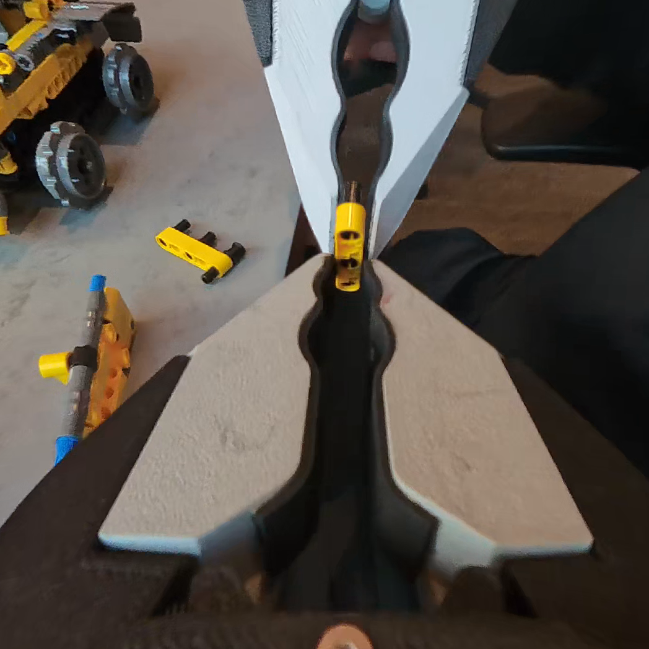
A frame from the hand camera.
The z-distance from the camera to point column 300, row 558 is 15.8 cm.
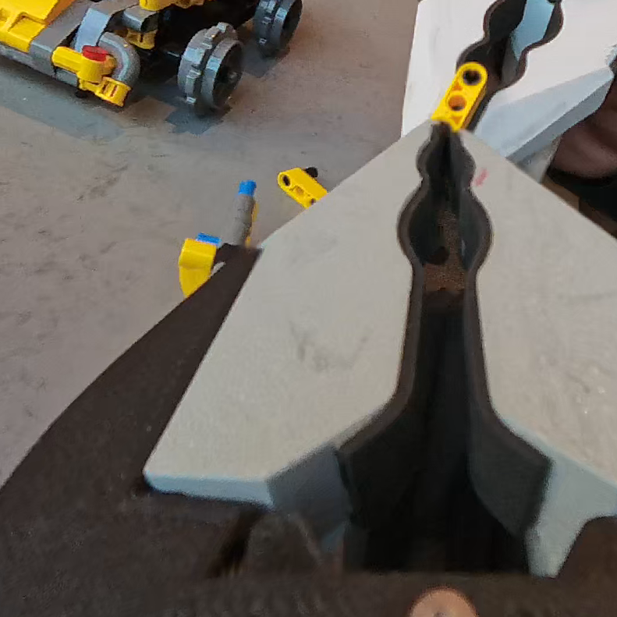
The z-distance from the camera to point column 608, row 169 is 26.6 cm.
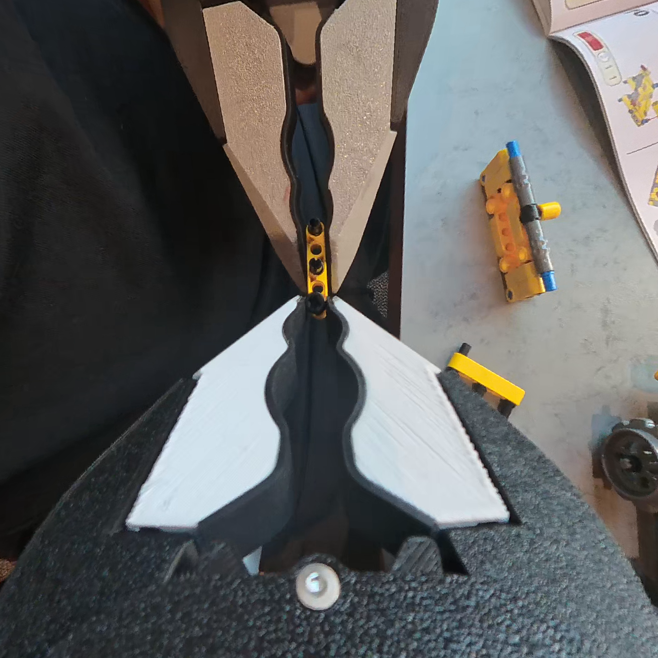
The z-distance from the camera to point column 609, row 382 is 20.0 cm.
